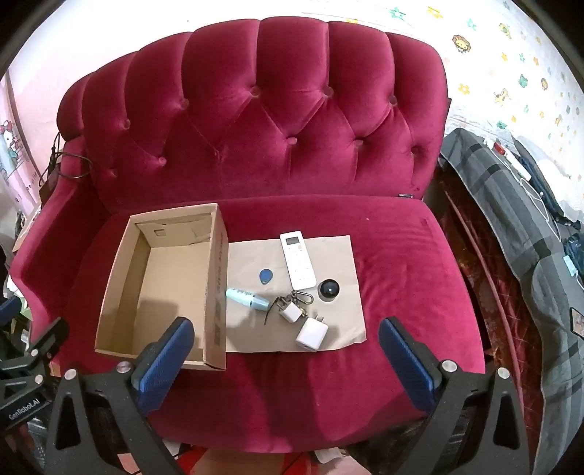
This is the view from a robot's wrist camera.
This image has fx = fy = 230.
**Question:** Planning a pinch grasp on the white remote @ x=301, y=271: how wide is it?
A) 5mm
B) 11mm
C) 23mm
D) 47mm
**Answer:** D

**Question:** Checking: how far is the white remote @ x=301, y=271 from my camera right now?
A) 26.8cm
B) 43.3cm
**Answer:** B

